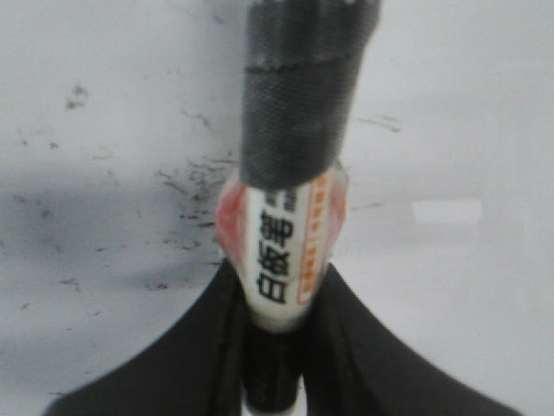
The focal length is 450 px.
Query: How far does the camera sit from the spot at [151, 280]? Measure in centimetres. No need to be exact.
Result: Around 15 cm.
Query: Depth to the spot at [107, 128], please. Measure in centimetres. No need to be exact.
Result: That's 12 cm.
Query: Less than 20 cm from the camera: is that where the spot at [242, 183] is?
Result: yep
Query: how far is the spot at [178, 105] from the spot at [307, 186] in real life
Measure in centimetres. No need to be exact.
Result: That's roughly 5 cm.
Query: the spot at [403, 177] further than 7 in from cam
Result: nope
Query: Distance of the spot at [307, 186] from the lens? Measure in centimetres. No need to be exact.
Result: I'd estimate 8 cm.
